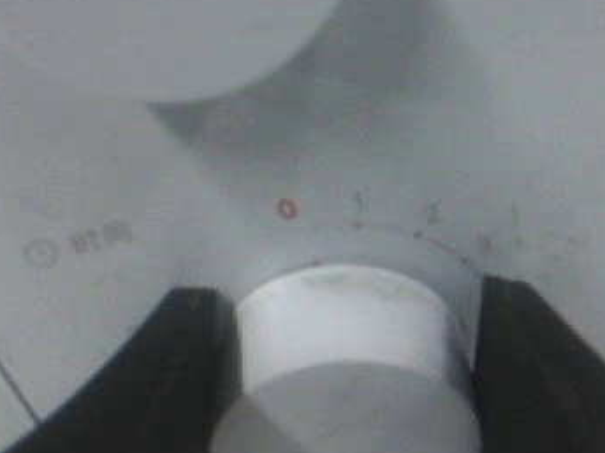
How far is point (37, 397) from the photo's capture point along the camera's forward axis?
13.6cm

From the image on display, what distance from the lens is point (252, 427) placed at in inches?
4.44

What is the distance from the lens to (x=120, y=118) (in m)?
0.109

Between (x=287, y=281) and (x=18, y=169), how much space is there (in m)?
0.038

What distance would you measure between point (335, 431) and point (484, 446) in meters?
0.020

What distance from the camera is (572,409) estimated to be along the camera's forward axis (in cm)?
8.6

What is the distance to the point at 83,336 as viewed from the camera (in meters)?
0.130

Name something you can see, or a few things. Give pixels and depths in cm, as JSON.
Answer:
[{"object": "white round timer knob", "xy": [335, 390], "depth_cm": 10.9}]

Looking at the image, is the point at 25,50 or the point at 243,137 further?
the point at 243,137

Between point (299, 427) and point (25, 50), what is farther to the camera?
point (299, 427)

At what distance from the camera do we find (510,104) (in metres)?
0.110

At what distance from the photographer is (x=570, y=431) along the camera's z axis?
83mm

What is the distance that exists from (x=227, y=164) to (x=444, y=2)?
0.034 m

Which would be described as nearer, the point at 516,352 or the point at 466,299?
the point at 516,352

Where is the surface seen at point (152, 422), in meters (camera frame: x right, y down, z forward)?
(-0.014, 0.019, 0.088)

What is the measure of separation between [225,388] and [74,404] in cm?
2.9

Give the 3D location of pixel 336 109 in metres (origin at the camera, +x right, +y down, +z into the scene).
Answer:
(0.004, -0.015, 0.109)

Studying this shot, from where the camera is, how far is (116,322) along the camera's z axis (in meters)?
0.128
